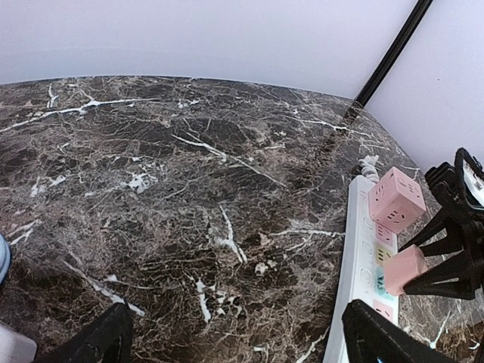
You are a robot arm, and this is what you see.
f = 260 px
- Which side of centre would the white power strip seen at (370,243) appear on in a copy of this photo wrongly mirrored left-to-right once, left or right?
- Left.
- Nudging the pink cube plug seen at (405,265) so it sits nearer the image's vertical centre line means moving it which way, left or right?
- Left.
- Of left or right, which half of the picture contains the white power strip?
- Right.
